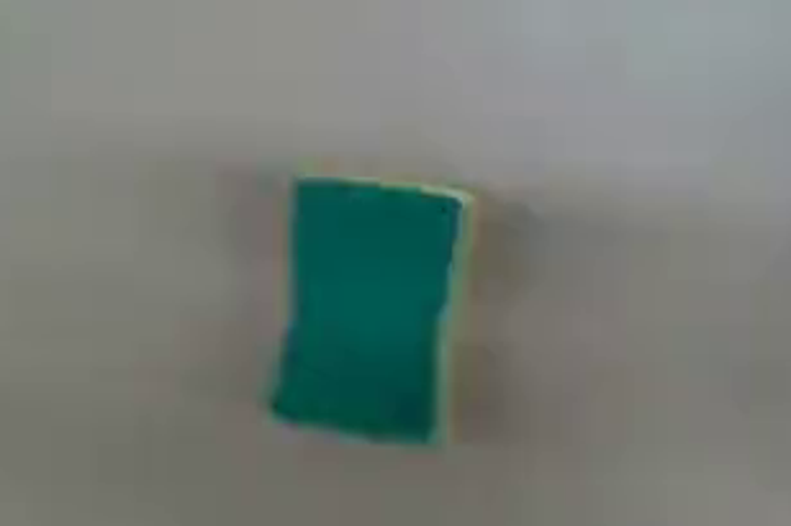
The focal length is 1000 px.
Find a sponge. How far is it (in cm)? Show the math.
Position in the image: (378, 250)
Opposite edges: (359, 435), (384, 182)
Apparent size = sqrt((384 - 359)^2 + (435 - 182)^2) = 254 px
True size ≈ 10.1 cm
Depth = focal length * true size / apparent size = 1000 * 10.1 / 254 = 39.8 cm
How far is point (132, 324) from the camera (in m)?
0.430
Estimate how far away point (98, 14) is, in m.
0.408
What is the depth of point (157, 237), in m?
0.421
